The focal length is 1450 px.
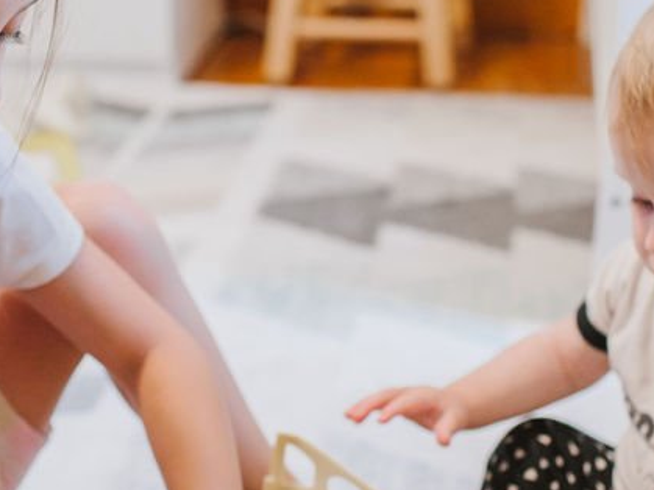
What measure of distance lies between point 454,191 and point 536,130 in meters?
0.31

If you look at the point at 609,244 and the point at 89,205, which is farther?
the point at 609,244

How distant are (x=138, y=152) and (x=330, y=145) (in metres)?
0.27

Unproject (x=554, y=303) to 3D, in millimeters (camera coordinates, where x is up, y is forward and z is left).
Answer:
(-61, 1510, -236)

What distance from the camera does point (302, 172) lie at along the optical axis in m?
1.93

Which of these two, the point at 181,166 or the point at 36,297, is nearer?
the point at 36,297

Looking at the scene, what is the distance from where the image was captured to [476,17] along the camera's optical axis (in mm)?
2773

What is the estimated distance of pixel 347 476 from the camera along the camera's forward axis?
855 mm

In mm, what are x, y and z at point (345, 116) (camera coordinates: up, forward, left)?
(192, 2189, -28)

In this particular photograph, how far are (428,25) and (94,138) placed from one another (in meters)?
0.62

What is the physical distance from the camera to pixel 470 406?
977 millimetres

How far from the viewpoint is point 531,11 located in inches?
108

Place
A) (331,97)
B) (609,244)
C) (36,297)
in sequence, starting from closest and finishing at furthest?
(36,297)
(609,244)
(331,97)

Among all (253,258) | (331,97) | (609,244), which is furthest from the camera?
(331,97)

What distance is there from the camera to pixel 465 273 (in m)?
1.58

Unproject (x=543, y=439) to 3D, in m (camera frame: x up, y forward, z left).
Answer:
(-0.14, 1.01, -0.15)

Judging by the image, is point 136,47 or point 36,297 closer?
point 36,297

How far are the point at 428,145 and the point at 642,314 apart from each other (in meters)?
1.14

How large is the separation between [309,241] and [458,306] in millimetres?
246

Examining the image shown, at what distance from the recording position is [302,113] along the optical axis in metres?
2.20

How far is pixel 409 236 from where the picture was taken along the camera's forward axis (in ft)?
5.57

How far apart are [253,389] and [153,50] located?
45.4 inches

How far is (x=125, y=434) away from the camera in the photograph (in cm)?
121
